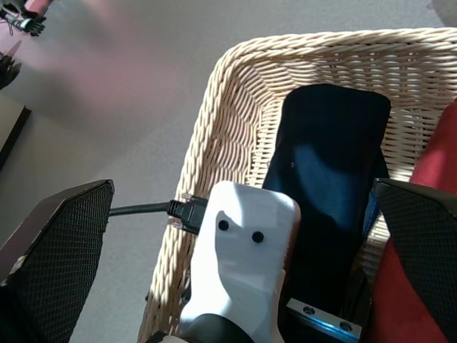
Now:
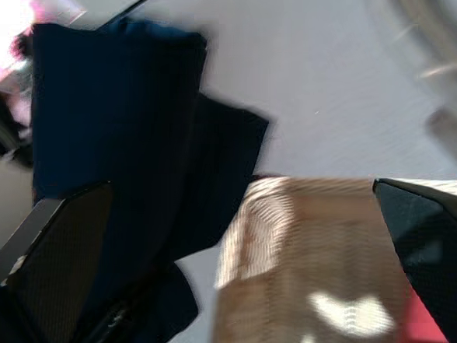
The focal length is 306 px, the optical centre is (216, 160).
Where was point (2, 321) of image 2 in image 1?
on the gripper
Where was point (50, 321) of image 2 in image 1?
on the gripper
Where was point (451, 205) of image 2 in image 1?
on the gripper
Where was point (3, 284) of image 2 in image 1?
on the gripper
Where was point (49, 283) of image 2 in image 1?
on the gripper
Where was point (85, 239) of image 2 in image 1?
on the gripper
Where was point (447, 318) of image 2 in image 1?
on the gripper
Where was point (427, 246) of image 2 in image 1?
on the gripper
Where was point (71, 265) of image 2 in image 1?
on the gripper
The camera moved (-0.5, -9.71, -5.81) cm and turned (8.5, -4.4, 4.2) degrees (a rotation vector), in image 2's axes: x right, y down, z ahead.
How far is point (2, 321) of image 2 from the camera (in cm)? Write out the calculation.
In image 1: it moves with the camera, so can't triangulate
Depth ≈ 5.4 cm
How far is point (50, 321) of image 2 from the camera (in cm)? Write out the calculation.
In image 1: it moves with the camera, so can't triangulate
Depth ≈ 6.5 cm
